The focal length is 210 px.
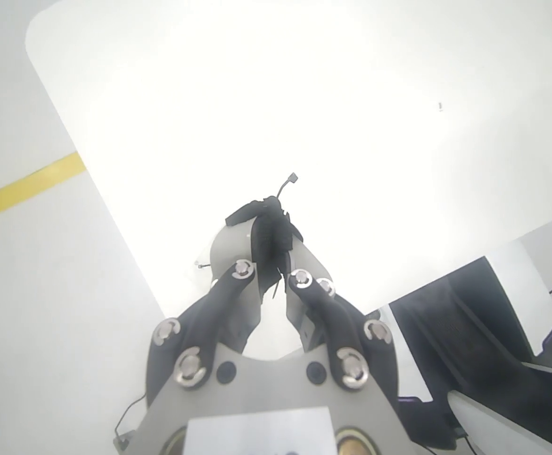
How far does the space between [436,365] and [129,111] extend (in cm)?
92.3

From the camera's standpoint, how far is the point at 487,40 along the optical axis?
0.28 metres

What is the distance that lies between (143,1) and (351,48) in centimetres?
30.0

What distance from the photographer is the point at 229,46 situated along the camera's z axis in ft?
0.95

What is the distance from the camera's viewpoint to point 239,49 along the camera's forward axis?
288 millimetres

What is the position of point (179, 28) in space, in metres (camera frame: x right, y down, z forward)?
(-0.136, -0.280, 0.288)

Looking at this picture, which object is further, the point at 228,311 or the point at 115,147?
the point at 115,147

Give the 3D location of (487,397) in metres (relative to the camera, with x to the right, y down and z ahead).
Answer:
(0.527, 0.424, 0.537)

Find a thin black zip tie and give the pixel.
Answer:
(293, 178)

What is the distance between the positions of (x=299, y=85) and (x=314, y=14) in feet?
0.33

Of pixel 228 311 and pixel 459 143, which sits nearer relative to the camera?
pixel 228 311

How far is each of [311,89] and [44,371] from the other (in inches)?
64.01

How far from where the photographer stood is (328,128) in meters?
0.29

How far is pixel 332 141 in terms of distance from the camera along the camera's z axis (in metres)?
0.29

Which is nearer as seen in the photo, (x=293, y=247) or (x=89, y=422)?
(x=293, y=247)

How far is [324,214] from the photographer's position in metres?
0.29

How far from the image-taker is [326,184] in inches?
11.56

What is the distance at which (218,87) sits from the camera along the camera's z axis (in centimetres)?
29.1
